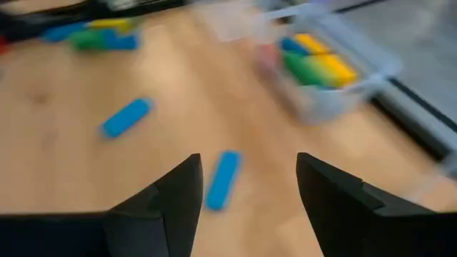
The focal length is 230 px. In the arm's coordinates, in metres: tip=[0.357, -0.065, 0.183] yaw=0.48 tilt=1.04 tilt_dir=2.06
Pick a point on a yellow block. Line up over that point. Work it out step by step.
Yellow block: pixel (311, 43)
Spot straight below the gripper: (241, 250)
Gap right in the image ≈ 0.137 m
Gap up in the image ≈ 0.326 m
Image right, in the arm's axes = (cos(yaw), sin(yaw)) = (cos(0.48), sin(0.48)) = (0.887, 0.462)
Image up, in the arm's axes = (-sin(yaw), cos(yaw)) = (-0.462, 0.887)
Move = gap right × image right + gap up × image up = 0.137 × (0.887, 0.462) + 0.326 × (-0.462, 0.887) = (-0.029, 0.352) m
Goal = tip + move = (0.357, -0.065) + (-0.029, 0.352) = (0.328, 0.287) m
Length of the move = √((-0.029)² + 0.352²) = 0.353 m
Lined up before the move (within 0.02 m)? 0.353 ≥ 0.02, so no
